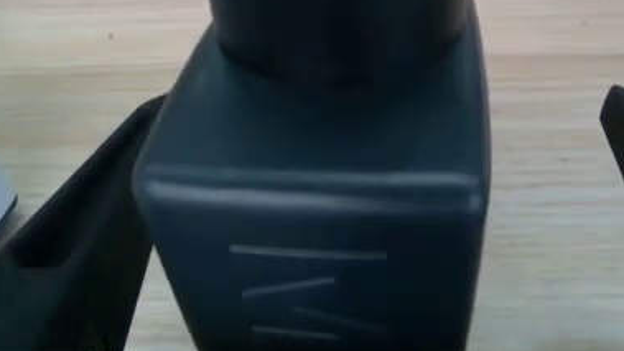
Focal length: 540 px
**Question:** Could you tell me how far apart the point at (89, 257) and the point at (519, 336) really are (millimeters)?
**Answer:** 114 mm

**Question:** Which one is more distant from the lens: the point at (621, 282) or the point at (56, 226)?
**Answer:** the point at (621, 282)

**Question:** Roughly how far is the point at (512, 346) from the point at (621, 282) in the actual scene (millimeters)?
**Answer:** 41 mm

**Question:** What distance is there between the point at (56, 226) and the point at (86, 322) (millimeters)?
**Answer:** 16 mm

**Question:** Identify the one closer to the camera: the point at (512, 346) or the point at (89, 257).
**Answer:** the point at (89, 257)

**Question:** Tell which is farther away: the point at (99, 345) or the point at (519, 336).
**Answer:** the point at (519, 336)

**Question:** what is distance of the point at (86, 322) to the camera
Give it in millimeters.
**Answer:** 81 mm

